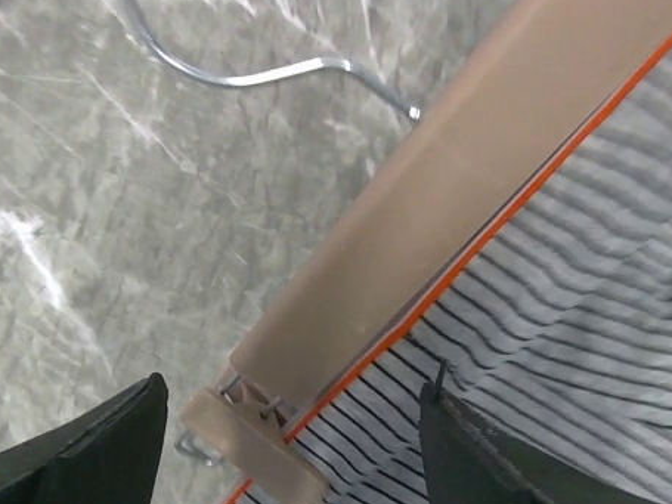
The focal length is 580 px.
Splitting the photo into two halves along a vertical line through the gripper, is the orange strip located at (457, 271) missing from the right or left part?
left

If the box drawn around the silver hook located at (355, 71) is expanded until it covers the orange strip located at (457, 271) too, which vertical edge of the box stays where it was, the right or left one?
left

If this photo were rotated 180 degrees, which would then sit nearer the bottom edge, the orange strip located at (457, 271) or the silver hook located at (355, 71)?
the silver hook

